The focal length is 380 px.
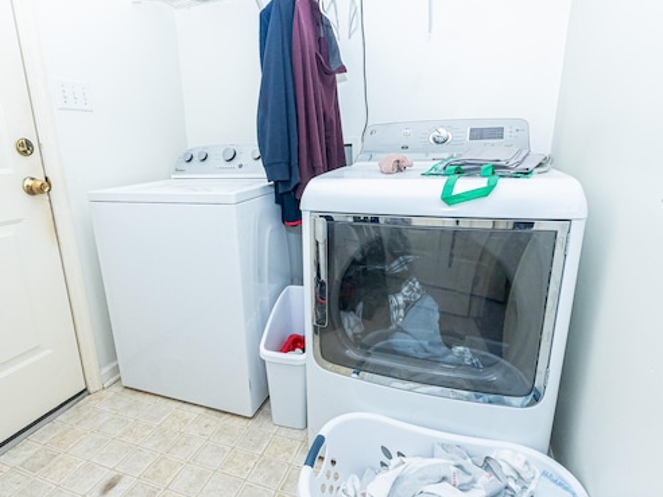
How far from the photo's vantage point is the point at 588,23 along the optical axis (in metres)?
1.27

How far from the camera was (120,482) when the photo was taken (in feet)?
3.91

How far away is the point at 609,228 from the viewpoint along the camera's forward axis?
99 centimetres

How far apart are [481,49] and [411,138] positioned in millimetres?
495

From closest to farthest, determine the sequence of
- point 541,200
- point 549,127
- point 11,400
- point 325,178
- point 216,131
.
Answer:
point 541,200
point 325,178
point 11,400
point 549,127
point 216,131

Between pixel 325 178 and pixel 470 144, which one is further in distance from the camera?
pixel 470 144

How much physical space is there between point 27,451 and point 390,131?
5.88 ft

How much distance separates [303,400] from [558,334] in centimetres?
85

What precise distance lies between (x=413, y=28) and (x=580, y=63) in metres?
0.66

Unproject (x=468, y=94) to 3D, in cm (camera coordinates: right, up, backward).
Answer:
(57, 65, -166)

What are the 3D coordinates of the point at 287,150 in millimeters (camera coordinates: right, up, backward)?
(-163, 355, -1367)

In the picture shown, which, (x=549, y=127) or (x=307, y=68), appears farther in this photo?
(x=549, y=127)

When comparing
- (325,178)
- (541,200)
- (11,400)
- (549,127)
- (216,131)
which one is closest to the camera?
(541,200)

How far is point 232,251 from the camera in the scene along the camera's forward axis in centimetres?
129

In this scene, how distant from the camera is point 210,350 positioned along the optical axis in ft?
4.73

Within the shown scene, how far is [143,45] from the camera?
1.74 metres

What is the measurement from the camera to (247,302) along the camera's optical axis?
1.36 m

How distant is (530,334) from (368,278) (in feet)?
1.41

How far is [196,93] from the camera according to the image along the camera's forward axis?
2.00 metres

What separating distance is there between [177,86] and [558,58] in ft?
5.76

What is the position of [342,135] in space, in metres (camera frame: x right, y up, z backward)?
(0.05, 0.53, -1.79)

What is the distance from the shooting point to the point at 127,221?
1393mm

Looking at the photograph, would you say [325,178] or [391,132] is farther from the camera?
[391,132]
